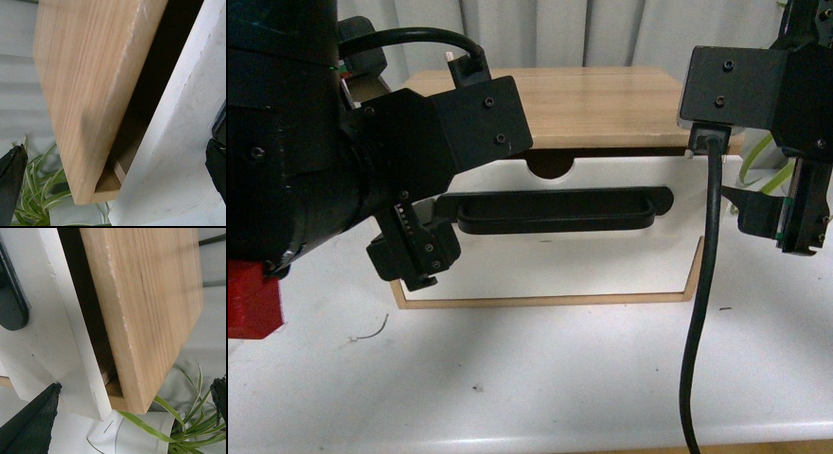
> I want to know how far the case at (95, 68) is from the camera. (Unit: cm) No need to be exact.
By my estimate, the case at (95, 68) is 12 centimeters from the camera.
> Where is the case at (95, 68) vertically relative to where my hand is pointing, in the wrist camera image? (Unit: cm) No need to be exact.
To line the gripper up with the case at (95, 68) in its own frame, it must move 2 centimeters up.
